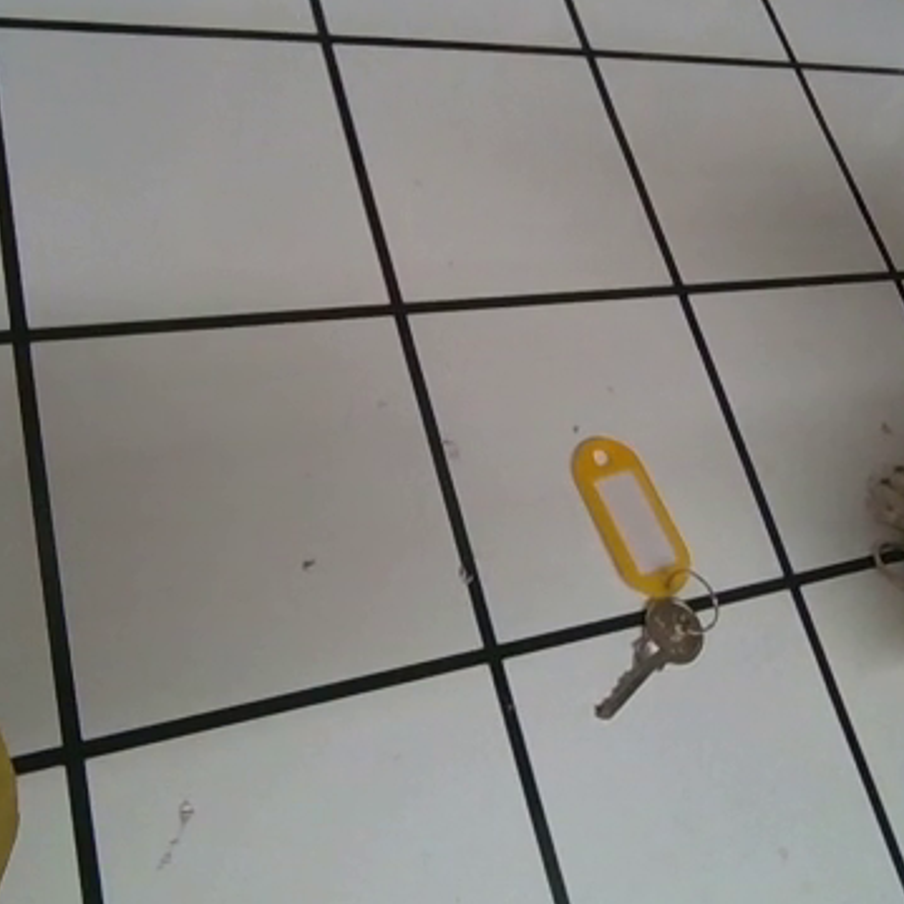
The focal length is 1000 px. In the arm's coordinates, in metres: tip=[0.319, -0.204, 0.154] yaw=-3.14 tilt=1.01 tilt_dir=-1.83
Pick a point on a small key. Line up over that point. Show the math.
Small key: pixel (671, 640)
Spot straight below the gripper: (241, 865)
Offset right in the image ≈ 0.109 m
Offset up in the image ≈ 0.060 m
Image right, in the arm's axes = (cos(yaw), sin(yaw)) = (cos(-3.14), sin(-3.14)) = (-1.000, -0.002)
Image up, in the arm's axes = (-sin(yaw), cos(yaw)) = (0.002, -1.000)
Move = offset right · image right + offset up · image up = 0.109 · (-1.000, -0.002) + 0.060 · (0.002, -1.000) = (-0.109, -0.060) m
Target = tip + move = (0.319, -0.204) + (-0.109, -0.060) = (0.210, -0.264) m
Length of the move = √((-0.109)² + (-0.060)²) = 0.124 m
Lined up to begin with (within 0.02 m)? 0.124 ≥ 0.02, so no
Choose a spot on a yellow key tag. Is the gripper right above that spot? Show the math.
Yellow key tag: pixel (648, 550)
Spot straight below the gripper: (241, 865)
Offset right in the image ≈ 0.103 m
Offset up in the image ≈ 0.085 m
Image right, in the arm's axes = (cos(yaw), sin(yaw)) = (cos(-3.14), sin(-3.14)) = (-1.000, -0.002)
Image up, in the arm's axes = (-sin(yaw), cos(yaw)) = (0.002, -1.000)
Move = offset right · image right + offset up · image up = 0.103 · (-1.000, -0.002) + 0.085 · (0.002, -1.000) = (-0.103, -0.085) m
Target = tip + move = (0.319, -0.204) + (-0.103, -0.085) = (0.216, -0.289) m
Length of the move = √((-0.103)² + (-0.085)²) = 0.134 m
Lined up (within 0.02 m)? 0.134 ≥ 0.02, so no
